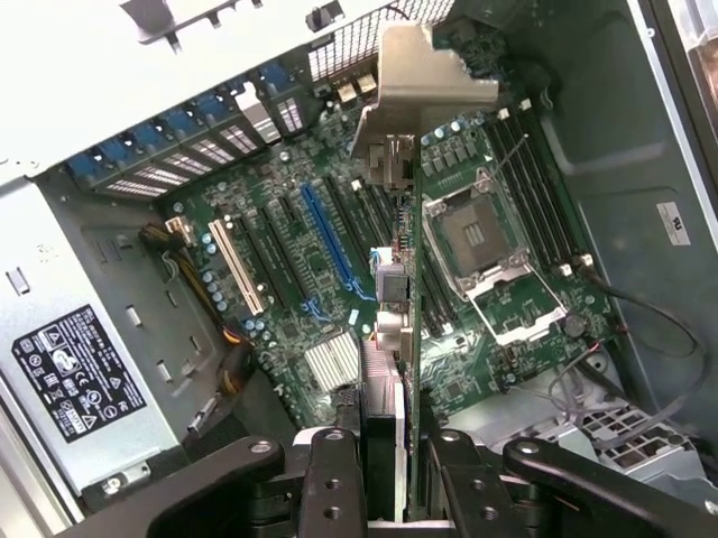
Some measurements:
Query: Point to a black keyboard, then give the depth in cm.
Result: not in the image
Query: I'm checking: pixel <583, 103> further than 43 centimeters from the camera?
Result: no
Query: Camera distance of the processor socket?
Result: about 38.8 centimeters
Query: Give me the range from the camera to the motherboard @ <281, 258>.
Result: about 37.6 centimeters
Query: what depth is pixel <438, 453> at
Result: about 10.2 centimeters
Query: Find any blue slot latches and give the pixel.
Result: <177, 121>
